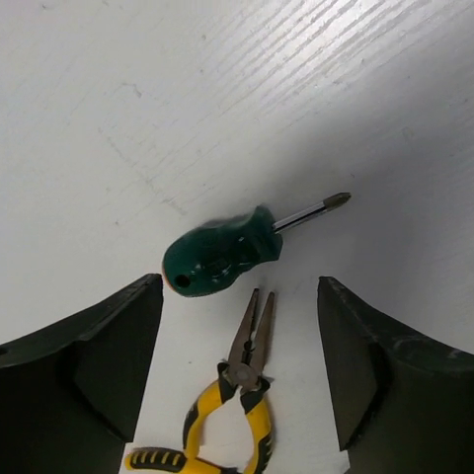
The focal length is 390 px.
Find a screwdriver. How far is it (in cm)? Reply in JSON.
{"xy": [205, 261], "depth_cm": 17.9}
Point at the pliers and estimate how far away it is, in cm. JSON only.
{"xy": [241, 370], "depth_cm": 23.2}
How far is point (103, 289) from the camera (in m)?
0.255
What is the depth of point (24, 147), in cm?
22.3
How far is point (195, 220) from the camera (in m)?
0.209
